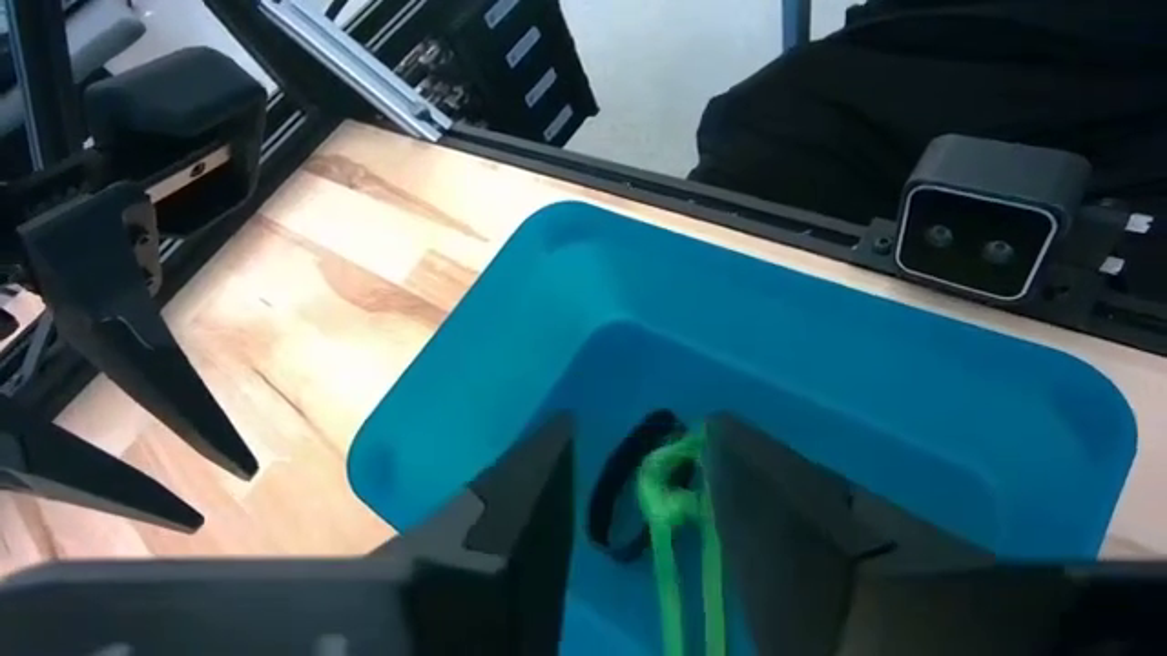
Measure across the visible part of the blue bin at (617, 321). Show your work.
Actual size ≈ 19.4 cm
Opposite edges: (413, 362), (1120, 394)
Size in pixels = √((1120 - 413)² + (394 - 362)²) = 708 px
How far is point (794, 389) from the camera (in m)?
0.220
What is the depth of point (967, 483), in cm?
18.7
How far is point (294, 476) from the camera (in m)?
0.284
